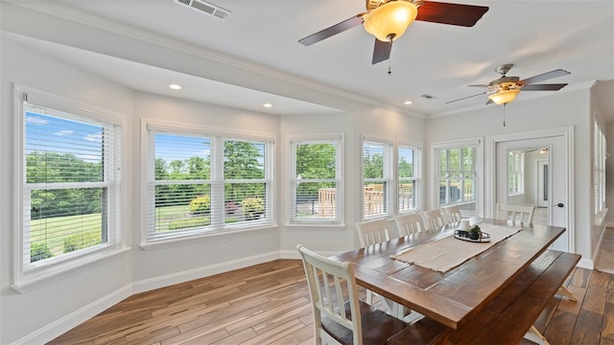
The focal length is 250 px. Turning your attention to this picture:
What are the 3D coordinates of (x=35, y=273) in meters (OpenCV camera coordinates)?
(-2.26, 0.84, 2.09)

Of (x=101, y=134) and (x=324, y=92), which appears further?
(x=324, y=92)

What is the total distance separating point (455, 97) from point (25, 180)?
5.34m

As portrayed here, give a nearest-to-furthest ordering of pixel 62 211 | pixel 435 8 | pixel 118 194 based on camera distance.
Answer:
pixel 435 8 → pixel 62 211 → pixel 118 194

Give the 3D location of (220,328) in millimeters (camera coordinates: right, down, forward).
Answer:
(-811, 1456, 2352)

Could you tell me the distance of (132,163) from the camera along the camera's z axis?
3016 mm

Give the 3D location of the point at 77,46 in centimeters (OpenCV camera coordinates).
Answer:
(-187, -103, 205)

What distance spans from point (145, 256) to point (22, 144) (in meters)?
1.67

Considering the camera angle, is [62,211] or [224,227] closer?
[62,211]

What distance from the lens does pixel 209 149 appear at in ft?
11.9

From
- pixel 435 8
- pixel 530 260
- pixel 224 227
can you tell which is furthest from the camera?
pixel 224 227

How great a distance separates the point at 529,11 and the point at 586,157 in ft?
9.71

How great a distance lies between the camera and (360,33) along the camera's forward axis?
2312 millimetres

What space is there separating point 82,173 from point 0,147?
2.24 ft

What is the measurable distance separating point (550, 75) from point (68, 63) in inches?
178

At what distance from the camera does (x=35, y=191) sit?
2127 millimetres

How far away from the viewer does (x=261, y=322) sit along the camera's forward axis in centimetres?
244

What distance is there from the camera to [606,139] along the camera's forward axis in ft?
20.9

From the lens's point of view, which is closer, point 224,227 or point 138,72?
point 138,72

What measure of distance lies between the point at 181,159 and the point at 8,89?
166 centimetres

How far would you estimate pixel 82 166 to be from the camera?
2529 millimetres

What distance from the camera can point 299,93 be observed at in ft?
11.2

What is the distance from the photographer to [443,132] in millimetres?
5148
